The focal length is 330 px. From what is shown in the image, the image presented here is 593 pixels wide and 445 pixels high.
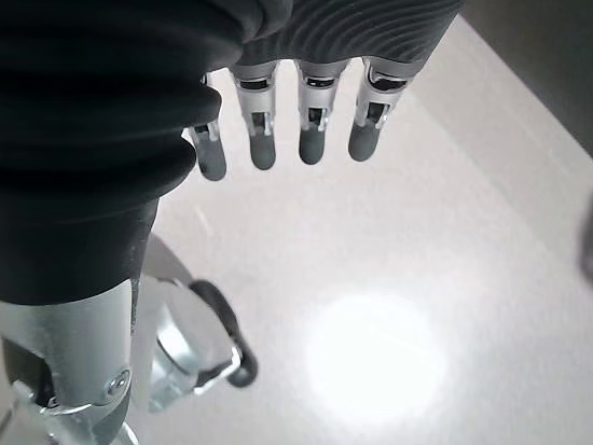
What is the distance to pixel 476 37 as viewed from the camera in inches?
23.76

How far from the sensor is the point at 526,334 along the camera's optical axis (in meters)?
0.540

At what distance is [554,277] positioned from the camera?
54.4cm

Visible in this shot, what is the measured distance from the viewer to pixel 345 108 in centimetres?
60.9

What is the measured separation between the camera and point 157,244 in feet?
1.997

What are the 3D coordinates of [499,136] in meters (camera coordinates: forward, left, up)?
(0.576, -0.348, 0.148)

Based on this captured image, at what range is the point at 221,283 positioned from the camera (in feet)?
1.930

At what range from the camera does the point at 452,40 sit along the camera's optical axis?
23.89 inches

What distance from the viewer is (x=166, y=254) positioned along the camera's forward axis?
23.82 inches

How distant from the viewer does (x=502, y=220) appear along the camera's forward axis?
1.838ft
